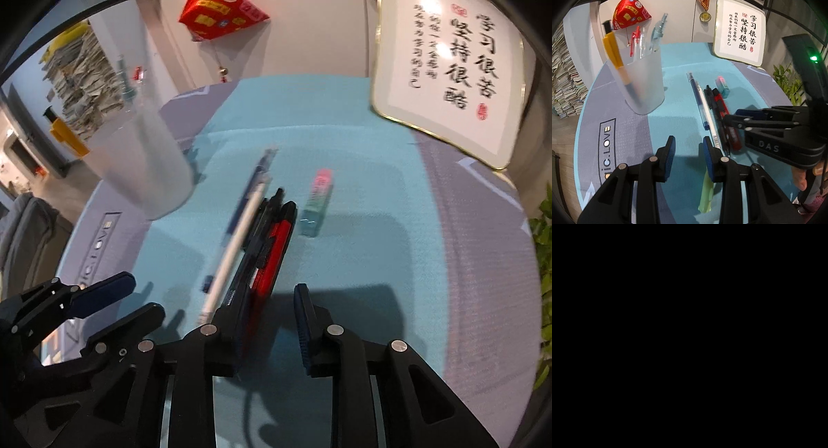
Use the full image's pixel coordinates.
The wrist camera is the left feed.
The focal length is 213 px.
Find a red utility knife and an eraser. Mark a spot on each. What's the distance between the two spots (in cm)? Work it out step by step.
Red utility knife: pixel (274, 255), depth ≈ 13.6 cm
Eraser: pixel (316, 205), depth ≈ 13.5 cm
Offset across the image ≈ 4.2 cm
Depth offset = 13.6 − 13.5 = 0.1 cm
Straight-line distance = √(offset across the image² + depth offset²) = √(4.2² + 0.1²) = 4.2 cm
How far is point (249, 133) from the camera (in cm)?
21.7
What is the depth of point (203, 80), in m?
0.514
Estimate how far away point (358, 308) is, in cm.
11.7
